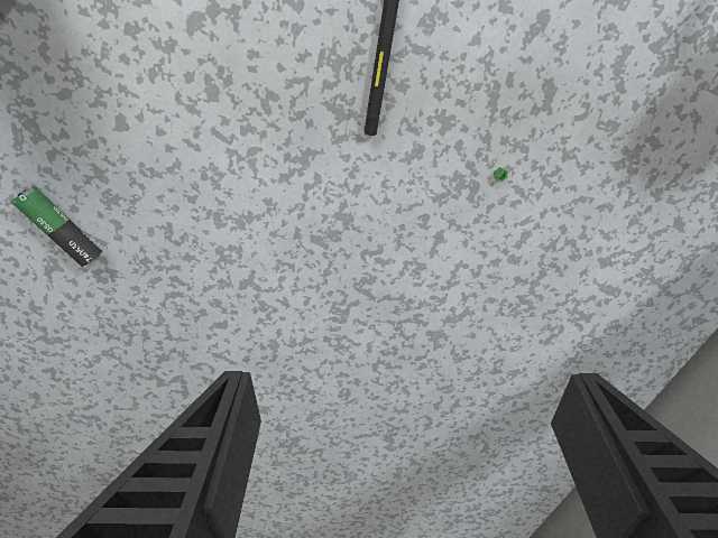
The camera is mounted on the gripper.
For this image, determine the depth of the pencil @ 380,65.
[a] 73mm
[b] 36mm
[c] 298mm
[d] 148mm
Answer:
[c]
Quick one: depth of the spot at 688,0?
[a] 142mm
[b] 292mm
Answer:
[b]
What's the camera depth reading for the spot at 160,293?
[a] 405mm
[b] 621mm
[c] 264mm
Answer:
[a]
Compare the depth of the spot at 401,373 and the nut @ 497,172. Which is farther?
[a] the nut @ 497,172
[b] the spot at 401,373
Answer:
[b]
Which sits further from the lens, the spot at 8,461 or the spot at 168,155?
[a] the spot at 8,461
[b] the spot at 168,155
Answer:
[a]
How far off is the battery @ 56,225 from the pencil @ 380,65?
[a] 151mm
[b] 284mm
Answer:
[b]
